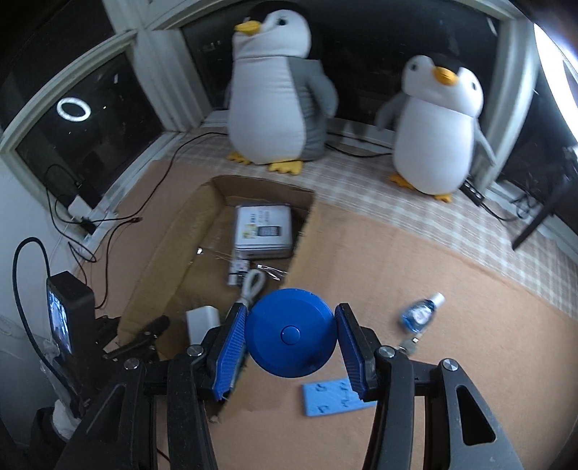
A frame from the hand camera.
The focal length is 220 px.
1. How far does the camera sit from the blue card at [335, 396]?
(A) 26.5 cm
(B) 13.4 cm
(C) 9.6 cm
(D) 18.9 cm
D
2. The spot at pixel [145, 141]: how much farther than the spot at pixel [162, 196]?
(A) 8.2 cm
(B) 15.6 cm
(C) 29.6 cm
A
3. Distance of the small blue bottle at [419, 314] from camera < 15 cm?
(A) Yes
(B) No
B
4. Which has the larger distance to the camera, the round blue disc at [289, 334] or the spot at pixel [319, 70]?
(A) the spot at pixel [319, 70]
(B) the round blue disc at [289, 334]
A
